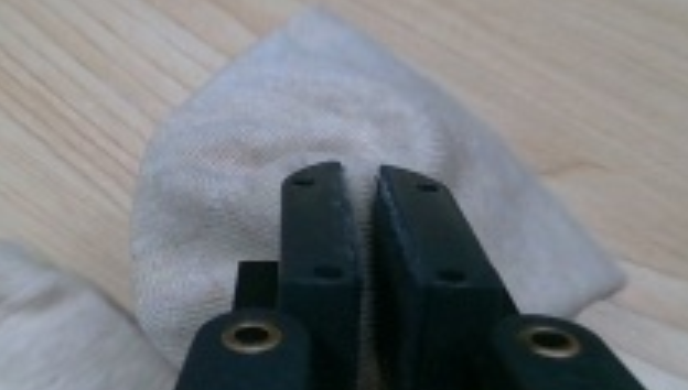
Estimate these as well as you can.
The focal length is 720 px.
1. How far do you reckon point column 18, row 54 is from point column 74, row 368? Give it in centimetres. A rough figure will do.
11 cm
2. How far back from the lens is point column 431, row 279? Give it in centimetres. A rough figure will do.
7 cm
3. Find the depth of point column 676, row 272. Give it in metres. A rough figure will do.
0.17 m
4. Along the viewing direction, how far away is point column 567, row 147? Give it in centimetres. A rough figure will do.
19 cm
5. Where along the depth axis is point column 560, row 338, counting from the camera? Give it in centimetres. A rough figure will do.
7 cm
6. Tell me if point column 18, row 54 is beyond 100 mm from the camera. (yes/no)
yes
